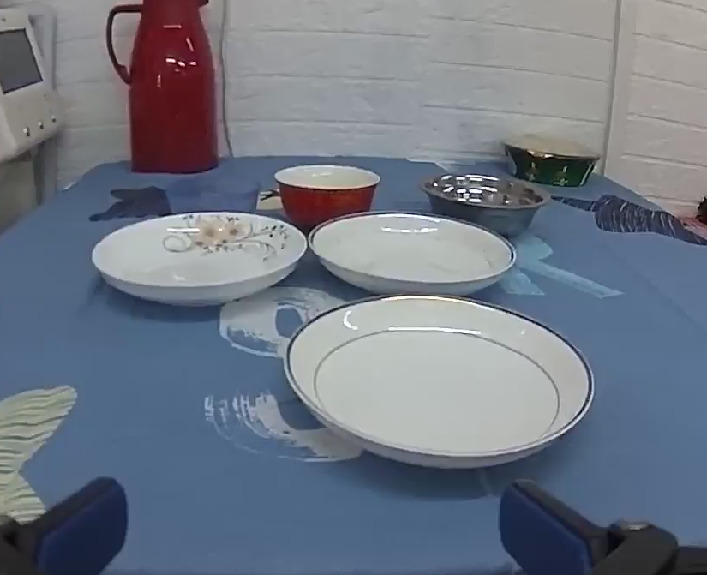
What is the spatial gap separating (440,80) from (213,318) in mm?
721

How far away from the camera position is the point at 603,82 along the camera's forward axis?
1.053 meters

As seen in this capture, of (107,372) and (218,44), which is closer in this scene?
(107,372)

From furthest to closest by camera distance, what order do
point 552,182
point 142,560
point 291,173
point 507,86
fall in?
point 507,86, point 552,182, point 291,173, point 142,560

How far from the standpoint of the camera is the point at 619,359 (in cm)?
43.9

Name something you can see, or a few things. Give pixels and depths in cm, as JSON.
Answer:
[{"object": "flask", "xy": [171, 79], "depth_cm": 88.7}]

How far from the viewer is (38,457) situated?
30.4 cm

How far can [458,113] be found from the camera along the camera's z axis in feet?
3.473

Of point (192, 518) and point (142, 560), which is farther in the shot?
point (192, 518)

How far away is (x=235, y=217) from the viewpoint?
1.993 feet

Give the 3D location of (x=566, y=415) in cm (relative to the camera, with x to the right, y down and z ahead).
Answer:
(11.8, 6.9, 33.5)

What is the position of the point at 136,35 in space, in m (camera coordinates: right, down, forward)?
(-0.325, -0.389, 0.883)

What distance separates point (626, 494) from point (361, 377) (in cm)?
17.1

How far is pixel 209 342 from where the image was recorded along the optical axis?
0.438 meters

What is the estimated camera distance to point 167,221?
0.594 metres

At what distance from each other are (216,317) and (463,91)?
732mm

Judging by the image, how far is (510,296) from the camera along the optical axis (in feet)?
1.753

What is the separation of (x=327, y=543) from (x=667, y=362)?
30.4 centimetres
